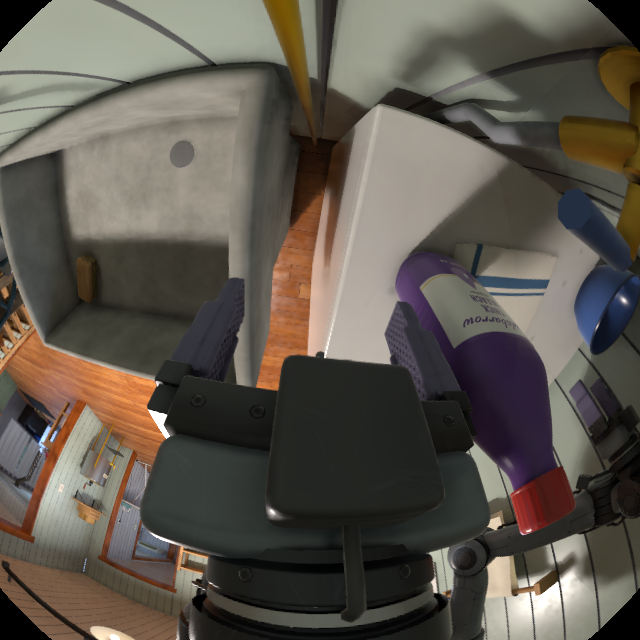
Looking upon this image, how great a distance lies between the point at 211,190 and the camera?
36.1 centimetres

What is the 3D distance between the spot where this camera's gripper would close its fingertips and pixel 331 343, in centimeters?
18.2

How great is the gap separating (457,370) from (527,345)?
59mm

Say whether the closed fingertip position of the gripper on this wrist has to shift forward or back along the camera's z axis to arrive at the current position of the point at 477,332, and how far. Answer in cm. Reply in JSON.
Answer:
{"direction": "back", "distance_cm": 1.9}

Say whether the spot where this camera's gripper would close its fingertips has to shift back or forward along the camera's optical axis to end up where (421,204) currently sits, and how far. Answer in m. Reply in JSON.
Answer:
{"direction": "forward", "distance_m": 0.068}

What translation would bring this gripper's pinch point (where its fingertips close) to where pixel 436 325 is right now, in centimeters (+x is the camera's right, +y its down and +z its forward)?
(8.6, 1.2, 1.4)

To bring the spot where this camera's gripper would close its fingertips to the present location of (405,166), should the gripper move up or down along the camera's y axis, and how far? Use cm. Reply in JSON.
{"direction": "up", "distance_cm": 14.2}

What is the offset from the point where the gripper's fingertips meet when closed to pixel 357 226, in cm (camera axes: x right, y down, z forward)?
(3.9, -8.8, 8.5)

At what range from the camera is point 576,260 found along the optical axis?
244 mm

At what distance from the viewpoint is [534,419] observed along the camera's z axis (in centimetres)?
9.5

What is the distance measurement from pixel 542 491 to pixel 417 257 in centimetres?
23.1

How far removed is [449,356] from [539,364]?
0.07 meters

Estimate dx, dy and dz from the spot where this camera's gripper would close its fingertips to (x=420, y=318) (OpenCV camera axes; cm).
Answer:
(8.4, 0.7, 4.1)

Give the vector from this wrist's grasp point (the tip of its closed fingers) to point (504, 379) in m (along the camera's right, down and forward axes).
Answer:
(0.105, 0.041, -0.045)

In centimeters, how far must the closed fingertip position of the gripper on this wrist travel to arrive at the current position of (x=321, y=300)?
31.5

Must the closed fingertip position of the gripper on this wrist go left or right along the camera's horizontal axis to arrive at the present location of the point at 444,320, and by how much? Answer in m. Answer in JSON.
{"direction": "right", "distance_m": 0.089}

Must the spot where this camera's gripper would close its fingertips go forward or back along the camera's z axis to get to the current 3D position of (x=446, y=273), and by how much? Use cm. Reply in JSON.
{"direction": "forward", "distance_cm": 4.6}

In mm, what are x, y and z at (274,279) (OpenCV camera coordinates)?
(-224, -200, 1217)

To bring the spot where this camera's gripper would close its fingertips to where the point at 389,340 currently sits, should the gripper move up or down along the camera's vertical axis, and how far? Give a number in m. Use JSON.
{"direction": "down", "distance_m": 0.021}

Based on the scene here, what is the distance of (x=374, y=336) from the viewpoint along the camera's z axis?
0.33 m
